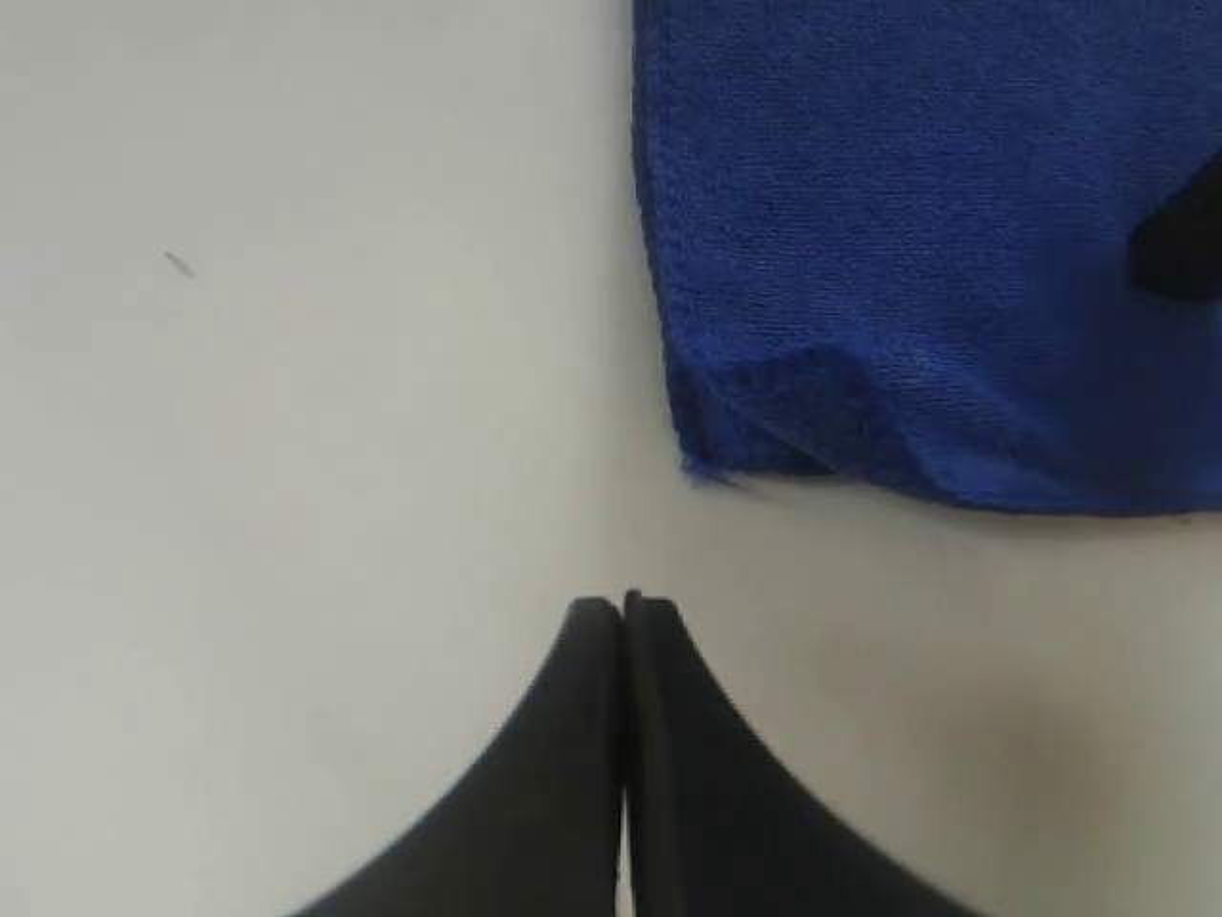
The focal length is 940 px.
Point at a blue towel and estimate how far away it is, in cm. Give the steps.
Position in the image: (898, 195)
Endpoints: (650, 256), (1127, 256)
Size in the image = 1127 - 650 = 477 px
Real size ≈ 10.7 cm
Distance = focal length · real size / size in the image = 940 · 10.7 / 477 = 21.1 cm
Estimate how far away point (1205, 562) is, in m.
0.213
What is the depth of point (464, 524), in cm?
18.7
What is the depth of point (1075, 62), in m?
0.215
